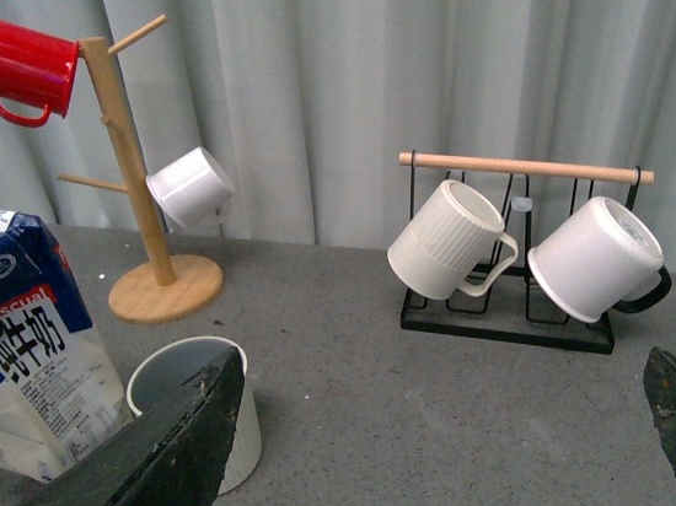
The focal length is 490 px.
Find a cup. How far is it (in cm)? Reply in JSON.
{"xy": [457, 225], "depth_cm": 44.9}
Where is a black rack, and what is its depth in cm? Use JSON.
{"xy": [514, 312], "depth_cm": 55.9}
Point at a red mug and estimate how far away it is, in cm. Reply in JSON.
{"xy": [37, 60], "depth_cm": 41.1}
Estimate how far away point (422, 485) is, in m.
0.380
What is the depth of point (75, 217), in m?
0.754
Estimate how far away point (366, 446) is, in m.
0.411
